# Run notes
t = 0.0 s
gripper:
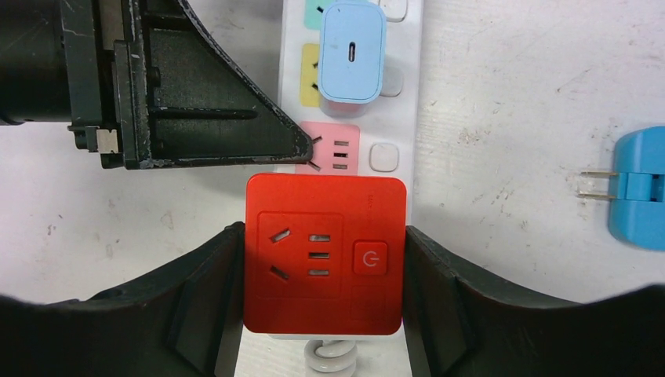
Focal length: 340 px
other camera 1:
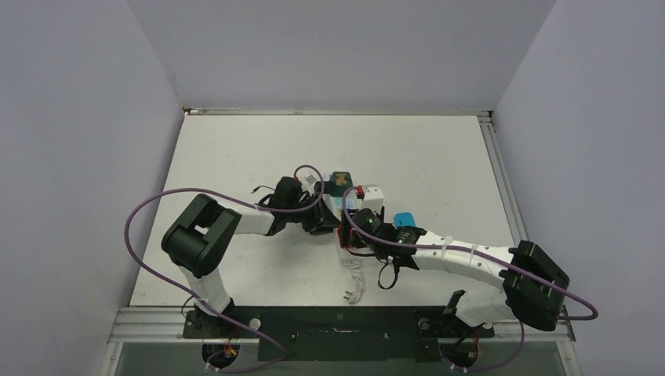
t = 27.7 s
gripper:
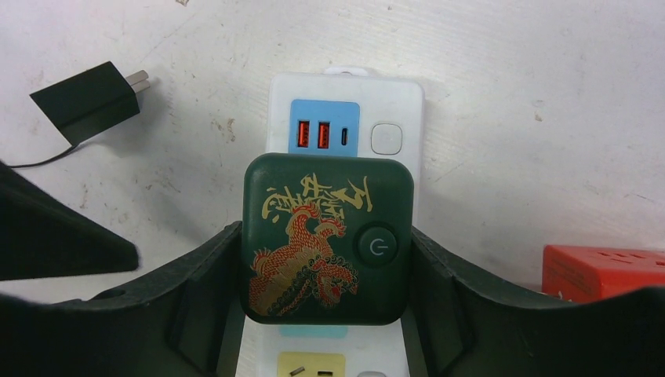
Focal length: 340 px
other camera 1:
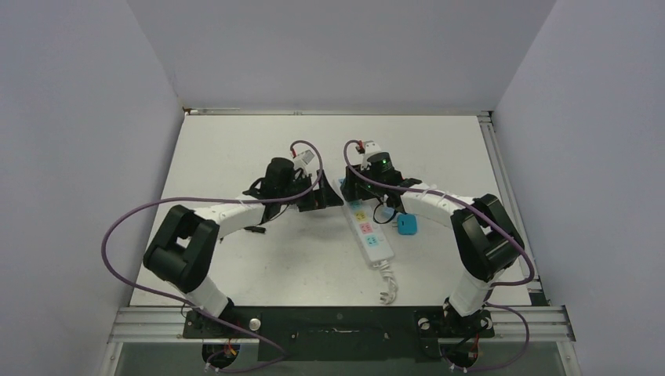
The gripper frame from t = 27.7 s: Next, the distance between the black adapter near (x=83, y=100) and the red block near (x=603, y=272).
27.5 cm.
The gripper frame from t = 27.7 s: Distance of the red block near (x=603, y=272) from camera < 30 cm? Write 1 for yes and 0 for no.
1
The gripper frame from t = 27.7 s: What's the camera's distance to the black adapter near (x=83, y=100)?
20.3 cm.
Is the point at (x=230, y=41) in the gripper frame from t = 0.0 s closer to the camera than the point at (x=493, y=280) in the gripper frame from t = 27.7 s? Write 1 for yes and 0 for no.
0
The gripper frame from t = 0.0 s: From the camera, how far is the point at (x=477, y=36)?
20.9 cm.
